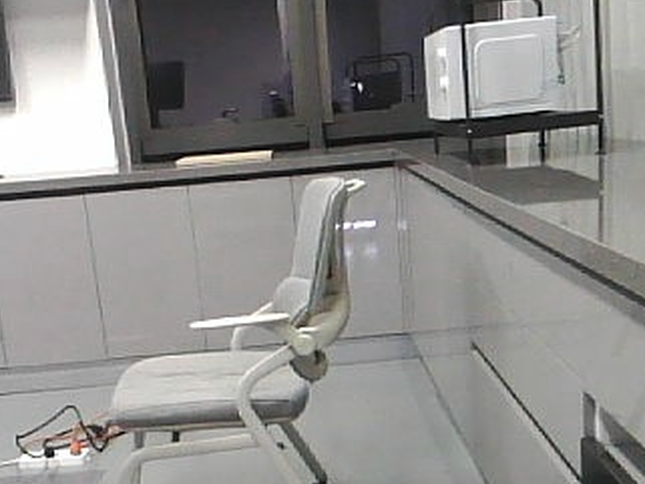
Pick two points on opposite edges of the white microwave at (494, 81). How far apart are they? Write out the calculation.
Actual size ≈ 23.7 cm
Opposite edges: (489, 23), (498, 115)
Size in pixels = √((498 - 489)² + (115 - 23)²) = 92 px
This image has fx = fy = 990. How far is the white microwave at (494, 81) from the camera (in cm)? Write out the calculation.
Distance = focal length × actual size / size in pixels = 990 × 23.7 / 92 = 255.0 cm
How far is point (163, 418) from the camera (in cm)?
215.0
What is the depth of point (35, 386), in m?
4.105
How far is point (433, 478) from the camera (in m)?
2.725
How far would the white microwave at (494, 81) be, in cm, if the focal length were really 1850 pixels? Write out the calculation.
Distance = focal length × actual size / size in pixels = 1850 × 23.7 / 92 = 476.6 cm
